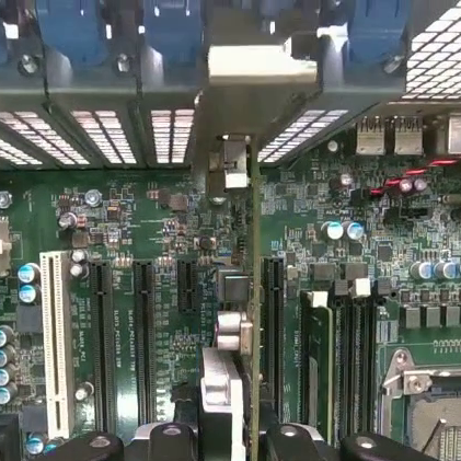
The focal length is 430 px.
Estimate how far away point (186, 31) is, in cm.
8.4
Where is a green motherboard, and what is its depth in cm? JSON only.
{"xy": [140, 220], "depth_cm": 20.5}
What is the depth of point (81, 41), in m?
0.085
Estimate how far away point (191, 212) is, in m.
0.206
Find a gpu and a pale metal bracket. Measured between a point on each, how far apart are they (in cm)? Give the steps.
Gpu: at (232, 327), depth ~ 13.6 cm
Pale metal bracket: at (257, 65), depth ~ 9.1 cm
Difference across the image ~ 6.2 cm
Depth difference = 13.6 - 9.1 = 4.5 cm
Total distance = sqrt(difference across the image**2 + depth difference**2) = sqrt(6.2**2 + 4.5**2) = 7.7 cm
